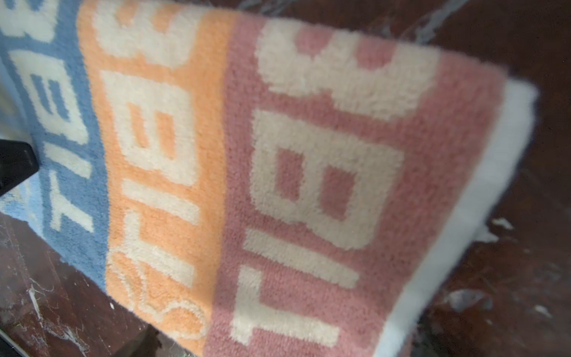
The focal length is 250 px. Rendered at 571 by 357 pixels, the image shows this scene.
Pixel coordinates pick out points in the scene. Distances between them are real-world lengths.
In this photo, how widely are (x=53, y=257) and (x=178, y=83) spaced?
210 millimetres

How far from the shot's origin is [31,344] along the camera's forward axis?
286 mm

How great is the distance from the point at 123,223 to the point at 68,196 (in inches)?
1.66

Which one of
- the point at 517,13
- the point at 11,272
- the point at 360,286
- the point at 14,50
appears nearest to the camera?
the point at 517,13

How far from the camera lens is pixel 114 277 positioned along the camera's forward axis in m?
0.14

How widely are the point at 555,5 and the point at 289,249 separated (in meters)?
0.09

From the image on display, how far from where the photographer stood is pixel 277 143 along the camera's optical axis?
0.08 m

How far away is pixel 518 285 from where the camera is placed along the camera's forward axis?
7.7 cm

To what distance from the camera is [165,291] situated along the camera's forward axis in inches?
4.87

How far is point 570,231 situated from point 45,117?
0.20 metres

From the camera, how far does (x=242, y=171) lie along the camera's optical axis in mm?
89

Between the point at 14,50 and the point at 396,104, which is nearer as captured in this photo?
the point at 396,104

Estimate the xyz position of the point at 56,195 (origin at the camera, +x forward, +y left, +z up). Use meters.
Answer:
(0.142, 0.130, -0.009)

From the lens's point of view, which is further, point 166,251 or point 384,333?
point 166,251

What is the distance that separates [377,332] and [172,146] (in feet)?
0.32

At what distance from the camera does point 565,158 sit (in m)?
0.07

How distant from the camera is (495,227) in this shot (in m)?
0.08

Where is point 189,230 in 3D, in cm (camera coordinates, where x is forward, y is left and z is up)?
(10.7, 4.1, -2.1)

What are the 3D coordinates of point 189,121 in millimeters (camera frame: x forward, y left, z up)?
(91, 34, 18)

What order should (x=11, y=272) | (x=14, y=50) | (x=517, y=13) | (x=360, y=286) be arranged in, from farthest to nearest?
1. (x=11, y=272)
2. (x=14, y=50)
3. (x=360, y=286)
4. (x=517, y=13)

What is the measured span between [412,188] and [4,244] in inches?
13.98

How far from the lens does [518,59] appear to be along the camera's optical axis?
66 mm

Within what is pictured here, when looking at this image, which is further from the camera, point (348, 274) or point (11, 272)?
point (11, 272)
